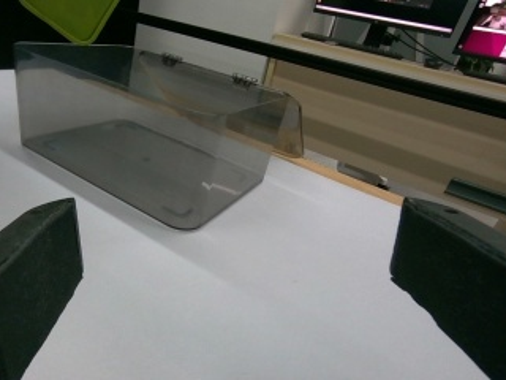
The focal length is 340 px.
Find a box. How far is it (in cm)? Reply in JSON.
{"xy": [163, 129], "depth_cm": 24.8}
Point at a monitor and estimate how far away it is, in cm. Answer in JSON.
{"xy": [427, 16], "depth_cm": 141.8}
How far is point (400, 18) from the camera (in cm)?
147.2
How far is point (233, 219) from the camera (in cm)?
31.0
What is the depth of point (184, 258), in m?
0.25
